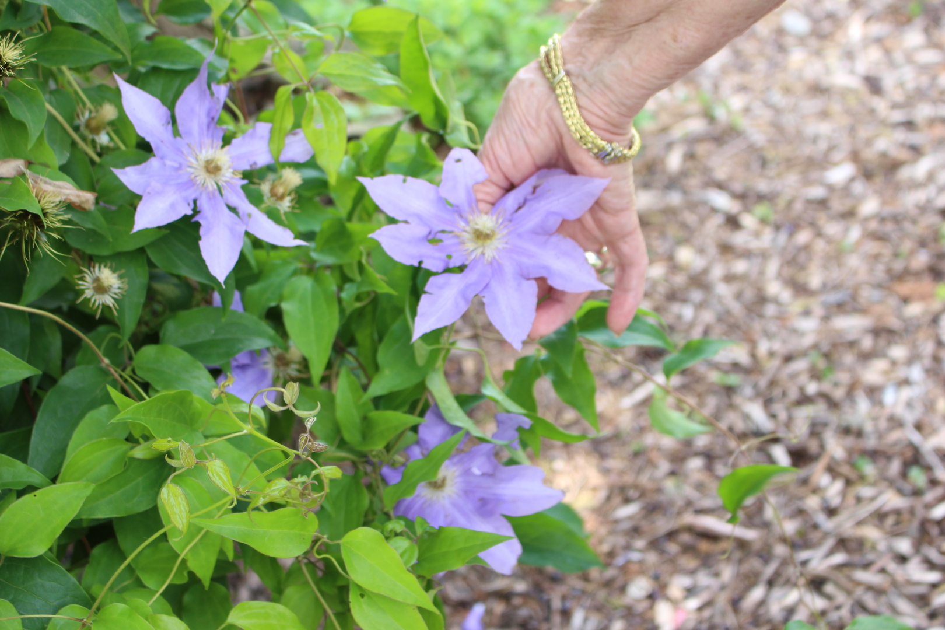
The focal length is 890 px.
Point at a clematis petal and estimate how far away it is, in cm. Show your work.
Position in the image: (550, 200)
Edges: (506, 213), (609, 181)
Apparent size = √((609 - 506)² + (213 - 181)²) = 108 px
Real size ≈ 5.6 cm
Distance = focal length × real size / apparent size = 890 × 5.6 / 108 = 46.1 cm
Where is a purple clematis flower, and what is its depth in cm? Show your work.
Position in the image: (487, 241)
Edges: (375, 231), (583, 254)
Apparent size = √((583 - 375)² + (254 - 231)²) = 209 px
Real size ≈ 10.6 cm
Distance = focal length × real size / apparent size = 890 × 10.6 / 209 = 45.1 cm
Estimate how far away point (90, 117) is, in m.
0.434
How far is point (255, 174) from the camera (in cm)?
46.6
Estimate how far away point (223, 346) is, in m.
0.432
